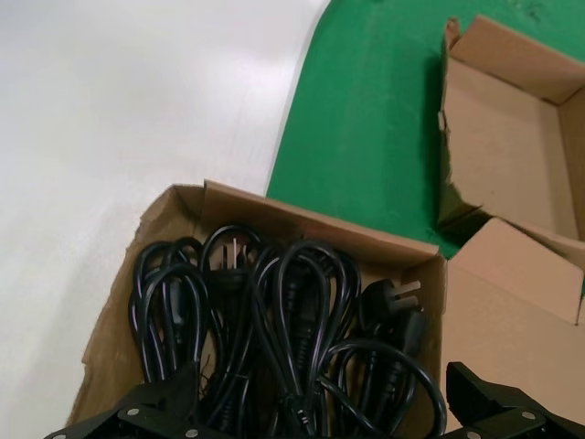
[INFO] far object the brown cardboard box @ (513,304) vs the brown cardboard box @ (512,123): the brown cardboard box @ (512,123)
